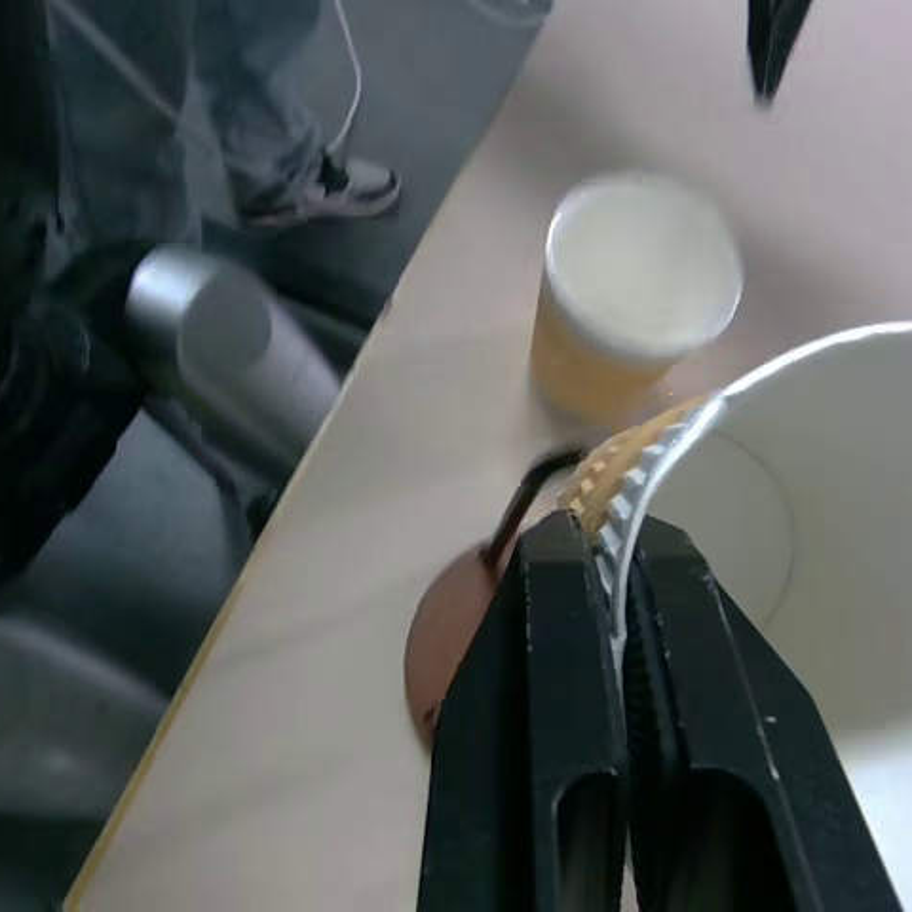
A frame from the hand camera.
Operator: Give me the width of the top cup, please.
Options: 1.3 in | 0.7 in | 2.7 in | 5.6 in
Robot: 2.7 in
